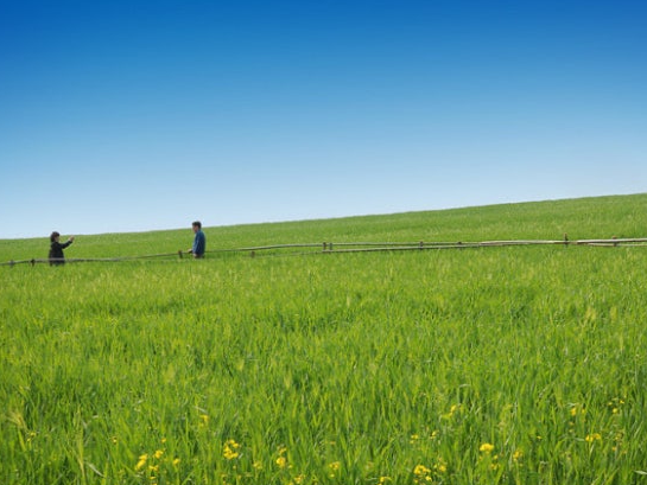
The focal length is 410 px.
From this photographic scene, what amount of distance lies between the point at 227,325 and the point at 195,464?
325cm

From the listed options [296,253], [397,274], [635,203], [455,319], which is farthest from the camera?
[635,203]

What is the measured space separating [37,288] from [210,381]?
936 centimetres

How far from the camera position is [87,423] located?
281 centimetres

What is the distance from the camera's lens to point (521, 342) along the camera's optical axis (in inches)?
155

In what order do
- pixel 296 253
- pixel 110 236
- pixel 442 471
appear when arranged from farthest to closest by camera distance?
pixel 110 236 > pixel 296 253 > pixel 442 471

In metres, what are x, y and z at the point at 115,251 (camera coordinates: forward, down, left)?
(30.88, 0.79, 15.00)

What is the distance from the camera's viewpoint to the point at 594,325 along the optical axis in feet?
14.6

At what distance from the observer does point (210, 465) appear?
219 cm

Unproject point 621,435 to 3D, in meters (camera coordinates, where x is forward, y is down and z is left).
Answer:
(2.09, 1.07, -1.64)

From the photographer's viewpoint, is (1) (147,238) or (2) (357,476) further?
(1) (147,238)

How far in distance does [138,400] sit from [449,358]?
2.66 m

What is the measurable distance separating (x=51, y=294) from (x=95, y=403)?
7293 mm

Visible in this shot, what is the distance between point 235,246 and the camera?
2997 cm

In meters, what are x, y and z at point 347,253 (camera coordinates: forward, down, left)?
(17.40, 0.50, -1.05)

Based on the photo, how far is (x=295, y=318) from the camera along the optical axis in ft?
18.9

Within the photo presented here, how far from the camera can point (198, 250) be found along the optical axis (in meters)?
19.1

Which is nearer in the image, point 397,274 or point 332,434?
point 332,434

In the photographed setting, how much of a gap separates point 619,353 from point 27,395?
16.7 feet

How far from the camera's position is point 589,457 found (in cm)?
197

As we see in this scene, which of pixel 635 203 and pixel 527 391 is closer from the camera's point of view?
pixel 527 391

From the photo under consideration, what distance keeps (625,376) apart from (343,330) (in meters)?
2.91

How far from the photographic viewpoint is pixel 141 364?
4093mm
